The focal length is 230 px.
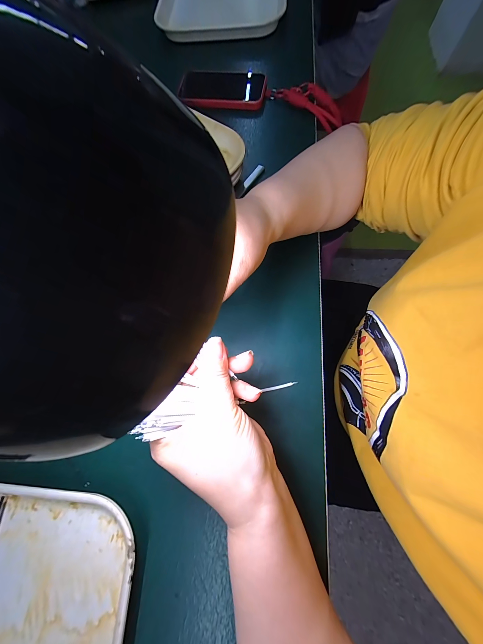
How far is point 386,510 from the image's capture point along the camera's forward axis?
0.208m

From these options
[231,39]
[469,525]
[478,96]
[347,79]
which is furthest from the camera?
[347,79]

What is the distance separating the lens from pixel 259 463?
134mm

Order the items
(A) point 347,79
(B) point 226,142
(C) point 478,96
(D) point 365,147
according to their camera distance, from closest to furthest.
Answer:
(C) point 478,96 → (D) point 365,147 → (B) point 226,142 → (A) point 347,79

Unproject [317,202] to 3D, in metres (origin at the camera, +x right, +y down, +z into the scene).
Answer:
(0.069, -0.109, 0.209)

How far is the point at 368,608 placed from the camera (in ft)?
2.514

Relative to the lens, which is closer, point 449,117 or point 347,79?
point 449,117

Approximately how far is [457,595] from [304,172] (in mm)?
313

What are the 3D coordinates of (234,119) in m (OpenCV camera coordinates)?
(-0.011, -0.315, 0.359)

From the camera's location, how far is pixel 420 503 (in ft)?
0.506

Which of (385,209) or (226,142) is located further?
(226,142)

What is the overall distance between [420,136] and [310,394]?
241 millimetres

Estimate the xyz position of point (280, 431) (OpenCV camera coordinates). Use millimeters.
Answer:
(38, 107, 225)

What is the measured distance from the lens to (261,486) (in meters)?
0.131

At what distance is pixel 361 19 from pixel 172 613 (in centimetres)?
123.1

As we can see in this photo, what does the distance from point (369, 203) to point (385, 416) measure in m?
0.209

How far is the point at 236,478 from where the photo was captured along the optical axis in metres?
0.128

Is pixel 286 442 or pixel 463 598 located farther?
pixel 286 442

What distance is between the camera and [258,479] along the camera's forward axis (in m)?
0.131

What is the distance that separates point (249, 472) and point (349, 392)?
223mm

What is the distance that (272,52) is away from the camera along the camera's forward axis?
441mm

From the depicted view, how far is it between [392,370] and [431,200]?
14.5cm

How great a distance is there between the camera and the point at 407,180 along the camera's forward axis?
20.1cm
